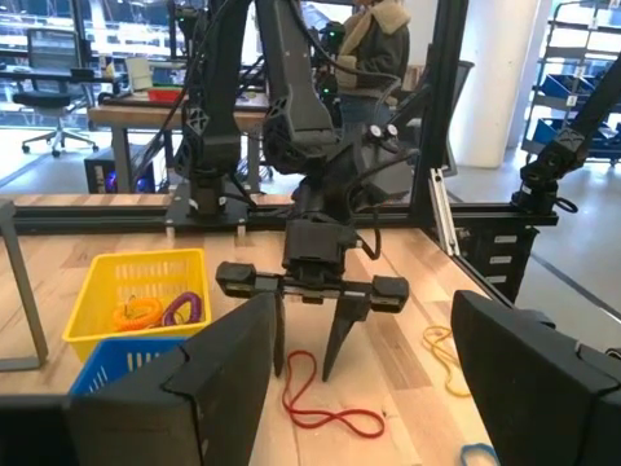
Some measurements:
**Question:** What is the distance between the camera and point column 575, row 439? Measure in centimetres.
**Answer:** Roughly 6.0 centimetres

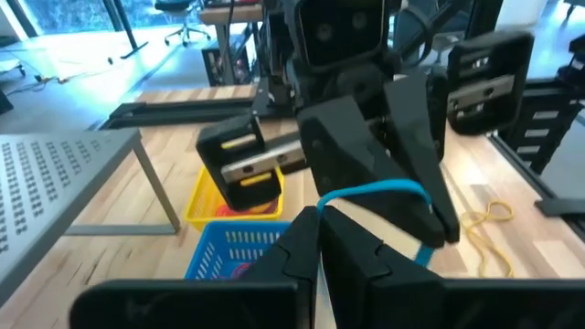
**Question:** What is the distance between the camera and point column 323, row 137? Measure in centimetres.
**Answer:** Roughly 14.4 centimetres

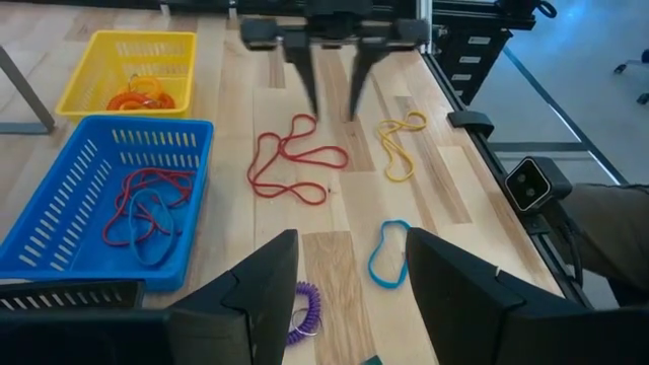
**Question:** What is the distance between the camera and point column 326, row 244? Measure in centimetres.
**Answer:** Roughly 30.1 centimetres

